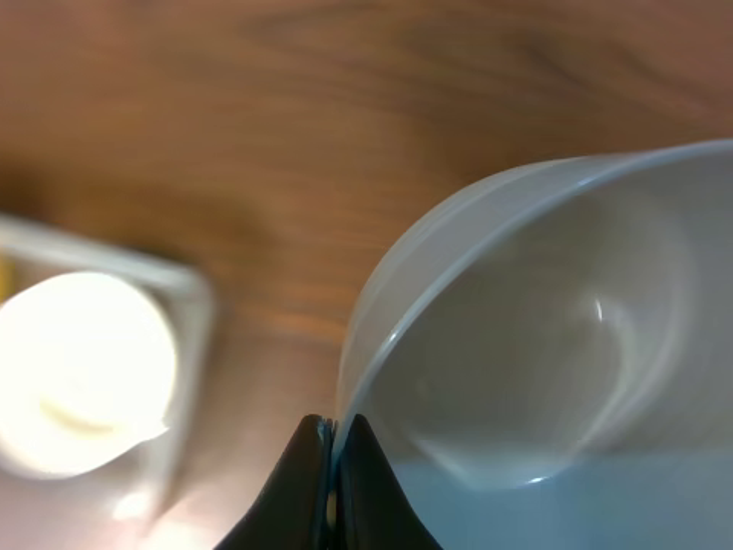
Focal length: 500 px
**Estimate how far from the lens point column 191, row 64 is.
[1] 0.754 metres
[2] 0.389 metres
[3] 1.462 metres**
[2] 0.389 metres

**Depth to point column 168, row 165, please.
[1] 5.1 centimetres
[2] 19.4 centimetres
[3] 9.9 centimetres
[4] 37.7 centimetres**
[4] 37.7 centimetres

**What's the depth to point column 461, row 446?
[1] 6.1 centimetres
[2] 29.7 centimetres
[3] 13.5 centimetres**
[3] 13.5 centimetres

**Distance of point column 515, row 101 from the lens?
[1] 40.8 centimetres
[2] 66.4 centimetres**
[1] 40.8 centimetres

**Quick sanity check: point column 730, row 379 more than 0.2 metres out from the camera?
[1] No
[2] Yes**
[1] No

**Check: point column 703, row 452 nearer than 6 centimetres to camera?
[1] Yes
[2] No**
[2] No

